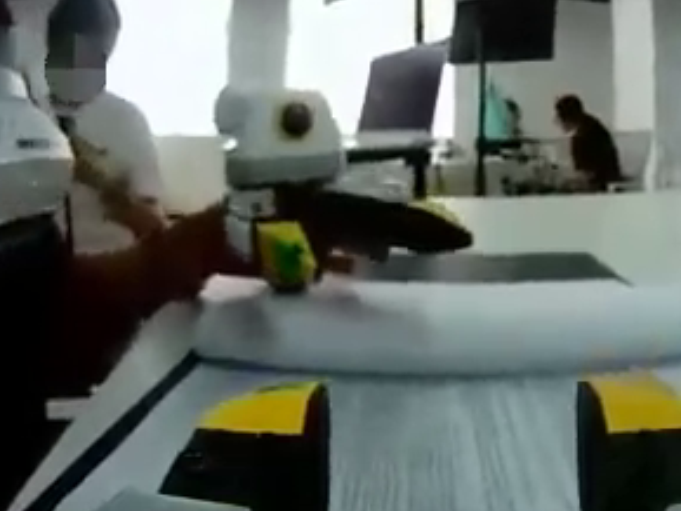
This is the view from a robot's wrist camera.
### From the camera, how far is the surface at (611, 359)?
about 248 mm

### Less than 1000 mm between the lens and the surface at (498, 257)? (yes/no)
yes

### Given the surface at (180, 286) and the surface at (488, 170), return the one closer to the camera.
the surface at (180, 286)

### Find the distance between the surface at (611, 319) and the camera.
about 262 mm

